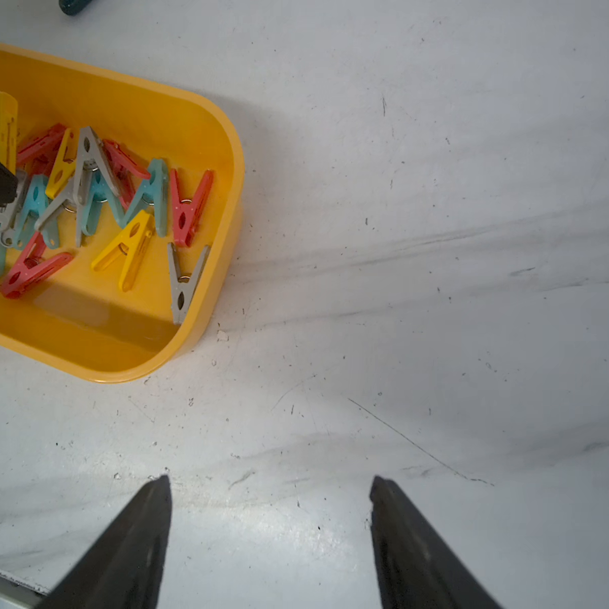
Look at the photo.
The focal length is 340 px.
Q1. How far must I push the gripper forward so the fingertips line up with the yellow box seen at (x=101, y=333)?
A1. 0.153 meters

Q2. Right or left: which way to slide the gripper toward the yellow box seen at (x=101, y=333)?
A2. left

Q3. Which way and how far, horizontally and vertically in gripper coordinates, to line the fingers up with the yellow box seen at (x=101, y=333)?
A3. left 0.128 meters, down 0.042 meters

